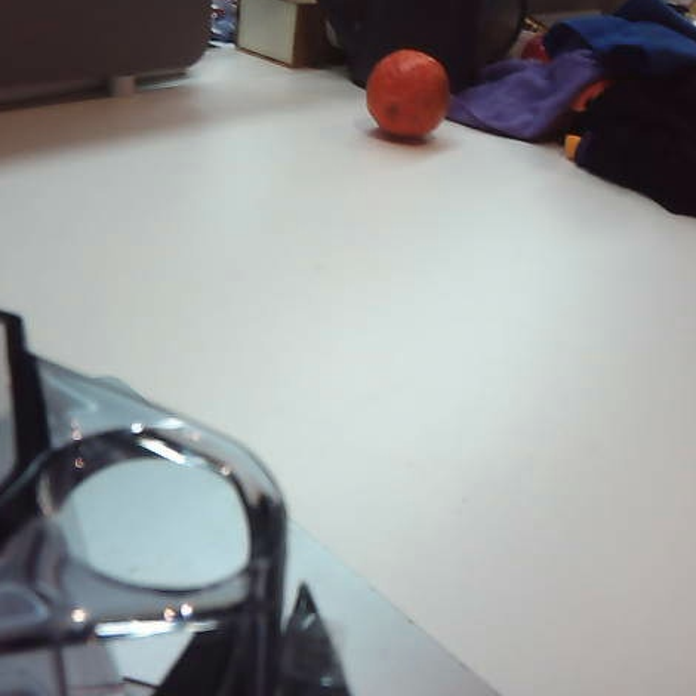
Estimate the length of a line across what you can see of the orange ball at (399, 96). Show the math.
Physical size ~ 7.5 cm
Edge pixels: (366, 96), (449, 96)
Apparent size = 449 - 366 = 83 px
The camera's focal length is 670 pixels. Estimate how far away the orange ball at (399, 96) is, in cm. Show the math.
Depth = focal length * physical size / apparent size = 670 * 7.5 / 83 = 60.5 cm
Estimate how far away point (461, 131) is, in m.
0.683
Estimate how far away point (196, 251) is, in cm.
39.9
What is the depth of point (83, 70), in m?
0.587
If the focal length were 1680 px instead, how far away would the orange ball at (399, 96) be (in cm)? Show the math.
Depth = focal length * physical size / apparent size = 1680 * 7.5 / 83 = 151.8 cm
